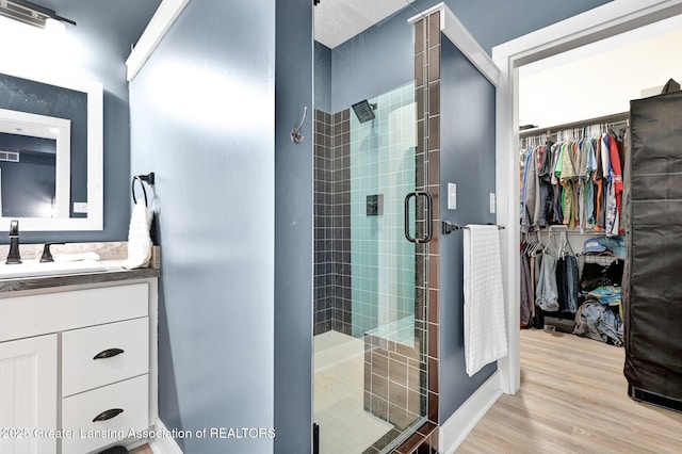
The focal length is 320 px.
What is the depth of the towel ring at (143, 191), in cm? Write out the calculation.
Endpoints: (134, 175), (137, 203)
Real size ≈ 15.9 cm
Apparent size = √((137 − 134)² + (203 − 175)²) = 28 px
Depth = focal length × real size ÷ apparent size = 320 × 15.9 ÷ 28 = 181.7 cm
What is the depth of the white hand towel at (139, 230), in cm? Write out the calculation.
Endpoints: (142, 199), (133, 269)
Real size ≈ 34.5 cm
Apparent size = √((142 − 133)² + (269 − 199)²) = 71 px
Depth = focal length × real size ÷ apparent size = 320 × 34.5 ÷ 71 = 155.5 cm
